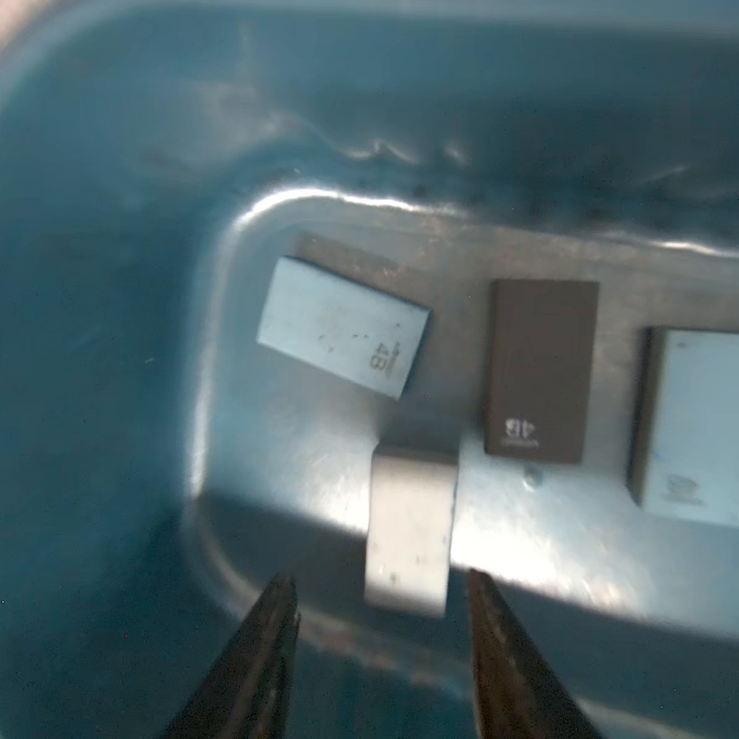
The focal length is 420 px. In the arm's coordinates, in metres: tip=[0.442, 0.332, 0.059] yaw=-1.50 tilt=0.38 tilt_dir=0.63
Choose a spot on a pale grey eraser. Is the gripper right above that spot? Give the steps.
Pale grey eraser: at (409, 531)
Where the gripper would land: (403, 536)
Gap right in the picture ≈ 0.001 m
Gap up in the picture ≈ 0.002 m
Picture right, in the arm's axes = (cos(yaw), sin(yaw)) = (cos(-1.50), sin(-1.50)) = (0.071, -0.997)
Picture up, in the arm's axes = (-sin(yaw), cos(yaw)) = (0.997, 0.071)
Move = gap right * picture right + gap up * picture up = 0.001 * (0.071, -0.997) + 0.002 * (0.997, 0.071) = (0.002, -0.001) m
New position = tip + move = (0.442, 0.332) + (0.002, -0.001) = (0.444, 0.331) m
Length of the move = sqrt(0.002^2 + (-0.001)^2) = 0.002 m
Lined up (within 0.02 m)? 0.002 < 0.02, so yes
